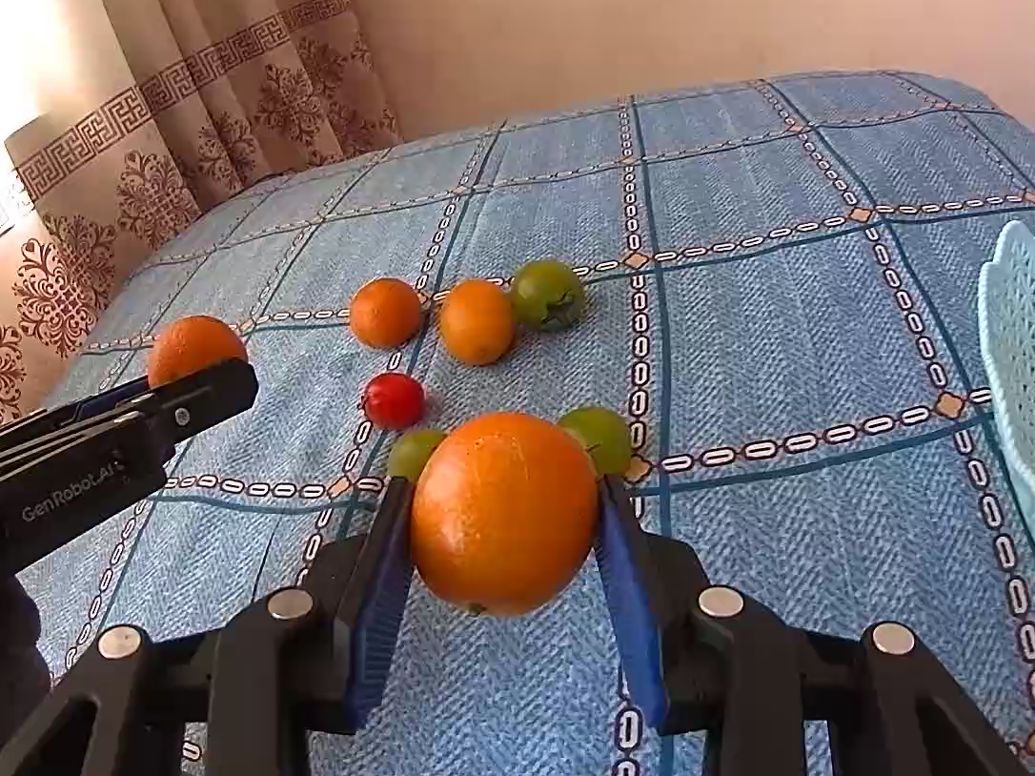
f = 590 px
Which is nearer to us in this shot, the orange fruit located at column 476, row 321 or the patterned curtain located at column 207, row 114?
The orange fruit, by the look of it.
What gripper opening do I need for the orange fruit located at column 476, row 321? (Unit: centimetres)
About 4 centimetres, judging by the image.
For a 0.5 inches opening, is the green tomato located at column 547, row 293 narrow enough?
no
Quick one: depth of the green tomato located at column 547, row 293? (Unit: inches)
The green tomato located at column 547, row 293 sits about 10 inches away.
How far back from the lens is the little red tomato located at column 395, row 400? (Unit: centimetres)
I'd say 25 centimetres.
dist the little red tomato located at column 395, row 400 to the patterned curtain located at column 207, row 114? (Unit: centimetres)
That's roughly 62 centimetres.
